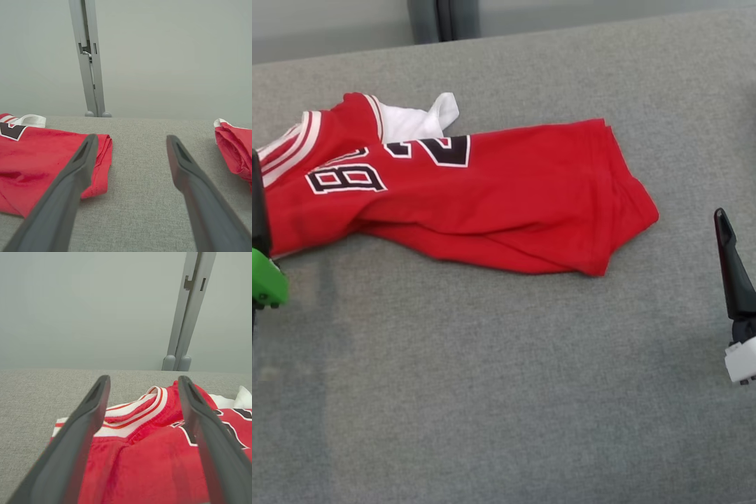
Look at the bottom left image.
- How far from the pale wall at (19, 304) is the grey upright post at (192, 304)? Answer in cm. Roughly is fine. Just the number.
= 51
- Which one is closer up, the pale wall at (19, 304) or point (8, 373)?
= point (8, 373)
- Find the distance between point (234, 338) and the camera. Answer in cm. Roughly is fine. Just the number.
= 57
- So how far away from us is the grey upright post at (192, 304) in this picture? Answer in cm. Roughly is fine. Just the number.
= 50
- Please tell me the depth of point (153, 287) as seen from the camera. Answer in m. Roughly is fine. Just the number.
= 0.47
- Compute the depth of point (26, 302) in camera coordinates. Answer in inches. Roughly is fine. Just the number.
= 20
